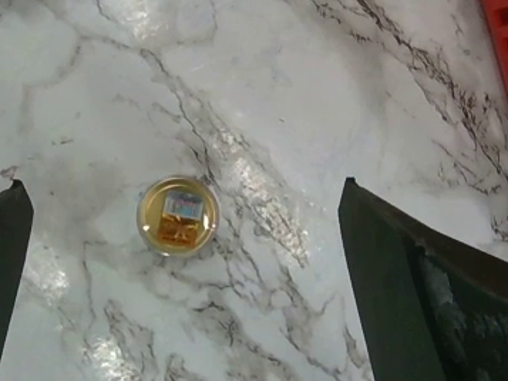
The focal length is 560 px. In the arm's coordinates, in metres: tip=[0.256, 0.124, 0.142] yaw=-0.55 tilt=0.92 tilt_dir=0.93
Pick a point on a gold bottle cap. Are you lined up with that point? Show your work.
Gold bottle cap: pixel (178, 215)
Spot straight below the gripper: (164, 181)
Error right in the picture ≈ 0.006 m
Error up in the picture ≈ -0.016 m
Picture right, in the arm's axes = (cos(yaw), sin(yaw)) = (cos(-0.55), sin(-0.55)) = (0.853, -0.523)
Picture up, in the arm's axes = (-sin(yaw), cos(yaw)) = (0.523, 0.853)
Move = error right × picture right + error up × picture up = 0.006 × (0.853, -0.523) + (-0.016) × (0.523, 0.853) = (-0.003, -0.017) m
Goal = tip + move = (0.256, 0.124) + (-0.003, -0.017) = (0.253, 0.107) m
Distance to move = √((-0.003)² + (-0.017)²) = 0.017 m
Lined up (within 0.02 m)? 0.017 < 0.02, so yes
